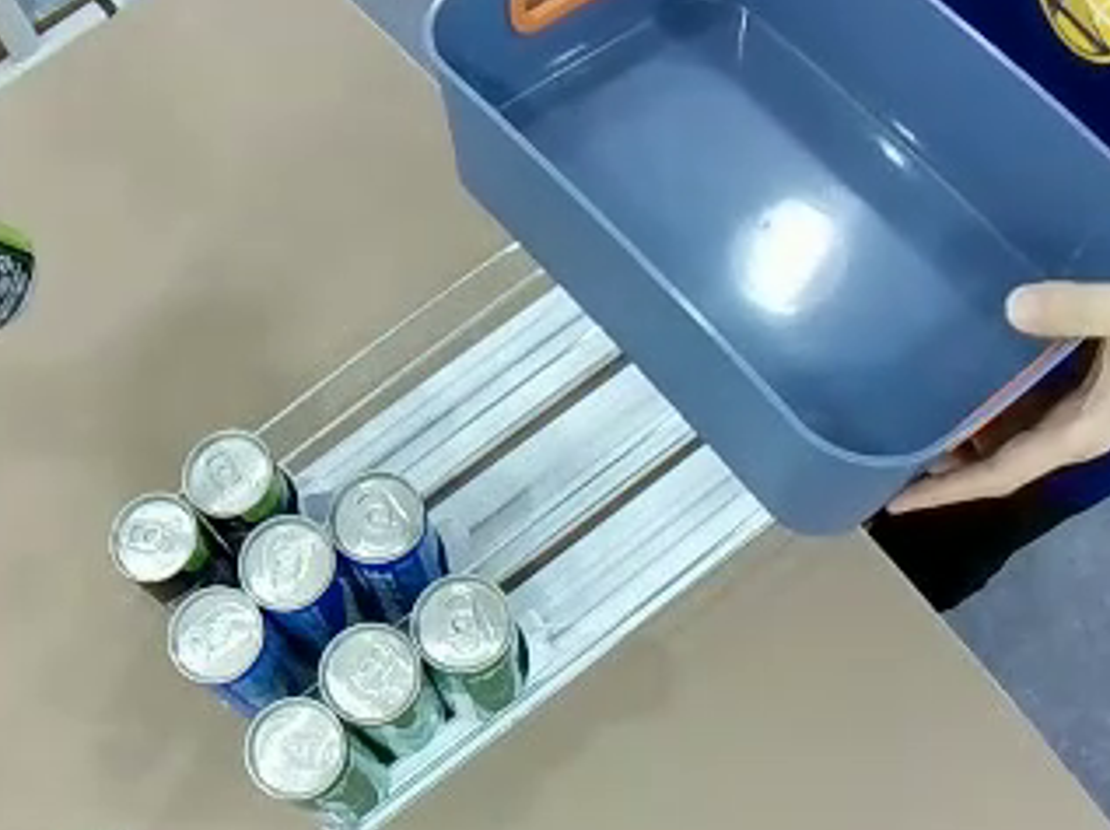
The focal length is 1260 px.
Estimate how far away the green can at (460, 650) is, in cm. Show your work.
Real size: about 4.7 cm
Endpoints: (428, 667), (513, 624)
Size in the image = sqrt((513 - 428)^2 + (667 - 624)^2) = 95 px
Depth = focal length * real size / size in the image = 1260 * 4.7 / 95 = 62.3 cm
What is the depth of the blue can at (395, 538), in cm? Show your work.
Real size: about 4.7 cm
Endpoints: (352, 566), (430, 518)
Size in the image = sqrt((430 - 352)^2 + (566 - 518)^2) = 92 px
Depth = focal length * real size / size in the image = 1260 * 4.7 / 92 = 64.4 cm
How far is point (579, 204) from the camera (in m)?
0.483
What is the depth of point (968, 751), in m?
0.715
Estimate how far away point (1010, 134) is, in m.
0.505
